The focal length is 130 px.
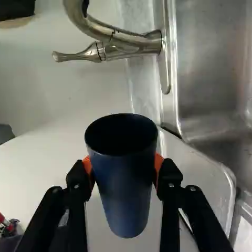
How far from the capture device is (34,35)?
0.375 m

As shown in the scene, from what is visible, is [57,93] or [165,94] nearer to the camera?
[165,94]

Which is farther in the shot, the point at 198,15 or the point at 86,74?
the point at 86,74

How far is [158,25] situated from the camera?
326mm

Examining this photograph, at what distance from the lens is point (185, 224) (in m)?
0.346

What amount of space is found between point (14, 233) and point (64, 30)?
0.753 meters

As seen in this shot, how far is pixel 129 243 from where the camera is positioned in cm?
31.5

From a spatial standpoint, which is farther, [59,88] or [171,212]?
[59,88]

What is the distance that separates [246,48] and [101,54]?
1.137 feet

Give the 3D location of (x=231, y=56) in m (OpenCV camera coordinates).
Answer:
(0.250, -0.166, 0.306)

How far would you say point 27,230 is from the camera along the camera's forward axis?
0.082 metres

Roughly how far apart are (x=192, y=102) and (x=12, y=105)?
21.91 inches

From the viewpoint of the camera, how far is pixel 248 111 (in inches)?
12.81

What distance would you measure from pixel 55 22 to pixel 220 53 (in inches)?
18.15

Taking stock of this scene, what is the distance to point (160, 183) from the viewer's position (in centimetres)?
12.5

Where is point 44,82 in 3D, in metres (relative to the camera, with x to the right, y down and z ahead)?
(-0.266, -0.142, 0.410)

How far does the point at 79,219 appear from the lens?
0.091 meters

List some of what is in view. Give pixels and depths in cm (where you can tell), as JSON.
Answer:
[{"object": "tap", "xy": [134, 43], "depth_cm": 29.6}, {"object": "sink", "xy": [212, 68], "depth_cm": 31.4}, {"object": "cup", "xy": [123, 179]}]
